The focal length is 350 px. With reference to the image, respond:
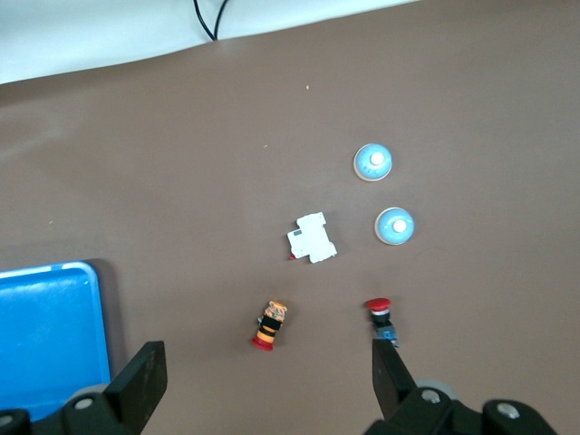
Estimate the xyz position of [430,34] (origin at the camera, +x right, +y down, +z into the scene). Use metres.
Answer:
(0.242, -0.324, 0.612)

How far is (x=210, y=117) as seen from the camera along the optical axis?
0.617 m

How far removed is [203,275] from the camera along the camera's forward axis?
23.96 inches

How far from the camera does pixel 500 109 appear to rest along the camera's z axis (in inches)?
23.84

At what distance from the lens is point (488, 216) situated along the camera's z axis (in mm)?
601

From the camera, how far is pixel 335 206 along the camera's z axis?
0.609 m

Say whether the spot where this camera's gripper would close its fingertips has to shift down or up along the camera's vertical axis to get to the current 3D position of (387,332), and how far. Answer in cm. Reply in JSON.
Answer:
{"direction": "down", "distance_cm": 12.4}

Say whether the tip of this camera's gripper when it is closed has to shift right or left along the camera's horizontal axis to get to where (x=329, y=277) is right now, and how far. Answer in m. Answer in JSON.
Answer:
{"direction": "right", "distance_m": 0.075}

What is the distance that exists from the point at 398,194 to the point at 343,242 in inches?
4.95

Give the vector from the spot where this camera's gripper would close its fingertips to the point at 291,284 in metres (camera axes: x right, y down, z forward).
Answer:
(0.009, 0.053, 0.441)

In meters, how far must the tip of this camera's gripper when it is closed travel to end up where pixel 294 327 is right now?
0.457

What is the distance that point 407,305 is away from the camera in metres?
0.599

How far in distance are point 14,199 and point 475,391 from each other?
87.1 centimetres

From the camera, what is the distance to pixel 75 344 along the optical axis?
60.1cm

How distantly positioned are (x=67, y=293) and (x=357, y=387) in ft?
1.731

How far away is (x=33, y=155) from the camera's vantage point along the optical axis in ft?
2.037

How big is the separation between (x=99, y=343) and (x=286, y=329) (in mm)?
311

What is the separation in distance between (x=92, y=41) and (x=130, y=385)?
2.315 ft

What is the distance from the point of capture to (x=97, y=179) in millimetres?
618

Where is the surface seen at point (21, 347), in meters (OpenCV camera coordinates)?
(-0.471, 0.224, 0.604)

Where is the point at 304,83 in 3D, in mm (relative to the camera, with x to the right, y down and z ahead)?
(21, -238, 615)

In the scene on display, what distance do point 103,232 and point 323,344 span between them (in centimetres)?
43.0
